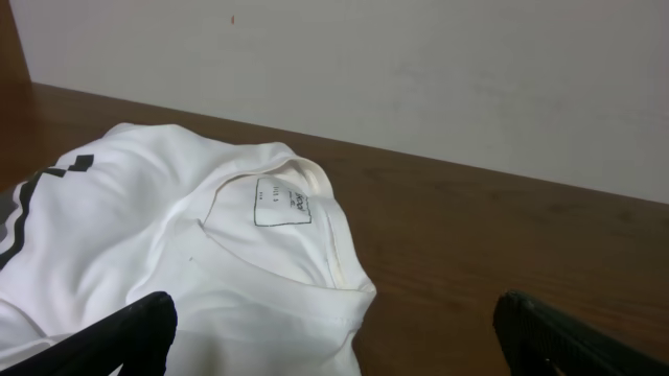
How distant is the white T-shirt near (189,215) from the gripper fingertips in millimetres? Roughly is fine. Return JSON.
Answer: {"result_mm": 173}
